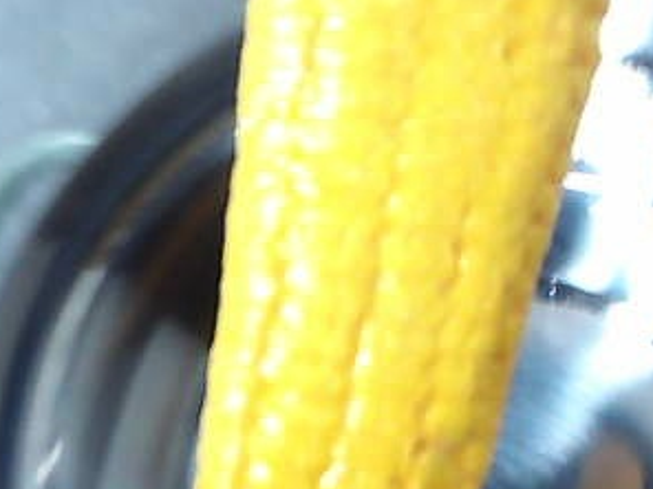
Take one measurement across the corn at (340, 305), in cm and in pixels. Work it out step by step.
Actual span ≈ 3.2 cm
Endpoints: (222, 293), (524, 324)
Span in pixels = √((524 − 222)² + (324 − 293)²) = 304 px
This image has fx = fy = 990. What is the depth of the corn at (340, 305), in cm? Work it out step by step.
Depth = focal length × actual span / span in pixels = 990 × 3.2 / 304 = 10.4 cm
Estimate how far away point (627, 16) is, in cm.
23.0
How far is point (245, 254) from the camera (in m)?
0.101
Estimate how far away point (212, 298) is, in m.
0.288
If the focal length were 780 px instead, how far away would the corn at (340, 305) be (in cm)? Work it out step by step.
Depth = focal length × actual span / span in pixels = 780 × 3.2 / 304 = 8.2 cm
